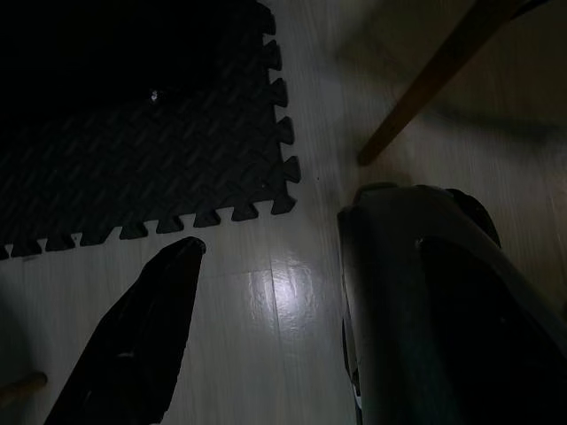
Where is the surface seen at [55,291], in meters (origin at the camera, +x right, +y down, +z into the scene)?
(-0.329, 0.116, 0.508)

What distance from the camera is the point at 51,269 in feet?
1.671

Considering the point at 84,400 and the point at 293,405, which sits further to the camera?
the point at 293,405

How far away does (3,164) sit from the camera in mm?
514

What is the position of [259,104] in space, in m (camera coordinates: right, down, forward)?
(-0.038, -0.140, 0.481)

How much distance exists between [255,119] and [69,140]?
263mm

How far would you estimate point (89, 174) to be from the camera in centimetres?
49.9

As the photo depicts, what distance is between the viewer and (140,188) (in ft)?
1.612

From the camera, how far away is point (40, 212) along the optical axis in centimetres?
50.7

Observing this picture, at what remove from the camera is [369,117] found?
0.482 m

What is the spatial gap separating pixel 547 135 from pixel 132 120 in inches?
21.52

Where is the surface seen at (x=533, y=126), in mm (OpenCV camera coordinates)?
(318, -108, 466)

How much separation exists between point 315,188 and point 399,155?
0.385ft

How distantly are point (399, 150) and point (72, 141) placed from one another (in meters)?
0.448

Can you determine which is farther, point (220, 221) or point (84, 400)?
point (220, 221)

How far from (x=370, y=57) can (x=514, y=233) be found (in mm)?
298

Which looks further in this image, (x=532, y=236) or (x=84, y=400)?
(x=532, y=236)

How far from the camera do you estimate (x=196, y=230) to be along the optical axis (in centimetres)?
49.6

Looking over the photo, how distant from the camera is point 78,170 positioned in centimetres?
50.1

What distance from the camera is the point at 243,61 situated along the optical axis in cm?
48.3

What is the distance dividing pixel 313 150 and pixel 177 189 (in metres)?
0.190
